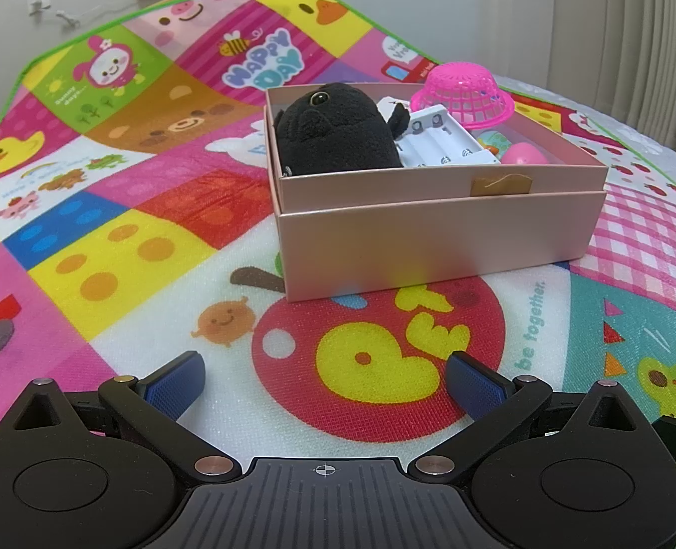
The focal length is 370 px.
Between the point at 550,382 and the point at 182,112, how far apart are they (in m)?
0.545

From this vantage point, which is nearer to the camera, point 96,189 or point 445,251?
point 445,251

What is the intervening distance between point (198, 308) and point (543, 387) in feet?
0.502

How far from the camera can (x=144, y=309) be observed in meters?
0.171

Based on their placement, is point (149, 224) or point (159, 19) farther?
point (159, 19)

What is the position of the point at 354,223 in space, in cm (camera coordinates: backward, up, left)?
(-16.5, 2.3, -0.7)

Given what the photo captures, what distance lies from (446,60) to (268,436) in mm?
1352

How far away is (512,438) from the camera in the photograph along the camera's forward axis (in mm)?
70

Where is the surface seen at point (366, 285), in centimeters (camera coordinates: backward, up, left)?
(-18.9, -0.5, -1.4)

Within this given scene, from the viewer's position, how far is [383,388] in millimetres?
143

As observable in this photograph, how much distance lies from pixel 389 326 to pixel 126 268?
0.496 feet

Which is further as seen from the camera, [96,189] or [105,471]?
[96,189]

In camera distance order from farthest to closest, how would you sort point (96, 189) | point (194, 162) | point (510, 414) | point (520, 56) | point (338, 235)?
1. point (520, 56)
2. point (194, 162)
3. point (96, 189)
4. point (338, 235)
5. point (510, 414)

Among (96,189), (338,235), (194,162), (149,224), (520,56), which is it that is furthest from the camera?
(520,56)

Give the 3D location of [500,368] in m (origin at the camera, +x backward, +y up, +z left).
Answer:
(-0.151, -0.042, -0.072)

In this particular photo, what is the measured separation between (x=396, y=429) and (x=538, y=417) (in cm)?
5.9

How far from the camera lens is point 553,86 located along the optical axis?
122.1 cm

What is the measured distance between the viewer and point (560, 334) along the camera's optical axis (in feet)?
0.539

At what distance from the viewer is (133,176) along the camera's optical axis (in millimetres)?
310

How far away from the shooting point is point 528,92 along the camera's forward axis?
786mm

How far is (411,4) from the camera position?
981 millimetres

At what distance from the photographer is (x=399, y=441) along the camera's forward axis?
12.3cm

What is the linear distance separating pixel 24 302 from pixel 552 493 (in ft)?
0.810
